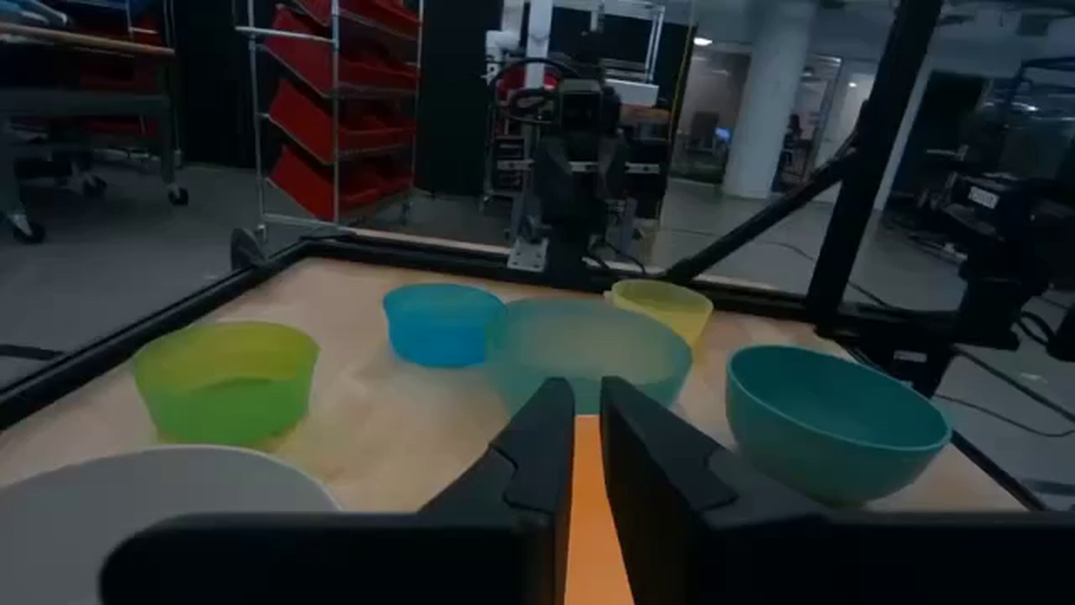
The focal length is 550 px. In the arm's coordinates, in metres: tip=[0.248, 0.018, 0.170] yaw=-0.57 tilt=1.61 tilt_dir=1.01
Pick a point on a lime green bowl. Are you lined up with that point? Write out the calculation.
Lime green bowl: pixel (222, 372)
Spot straight below the gripper: below the picture
Offset right in the picture ≈ -0.248 m
Offset up in the picture ≈ 0.297 m
Picture right, in the arm's axes = (cos(yaw), sin(yaw)) = (cos(-0.57), sin(-0.57)) = (0.842, -0.540)
Picture up, in the arm's axes = (-sin(yaw), cos(yaw)) = (0.540, 0.842)
Move = offset right · picture right + offset up · picture up = -0.248 · (0.842, -0.540) + 0.297 · (0.540, 0.842) = (-0.048, 0.384) m
Target = tip + move = (0.248, 0.018) + (-0.048, 0.384) = (0.200, 0.402) m
Distance to move = √((-0.048)² + 0.384²) = 0.387 m
Lined up (within 0.02 m)? 0.387 ≥ 0.02, so no
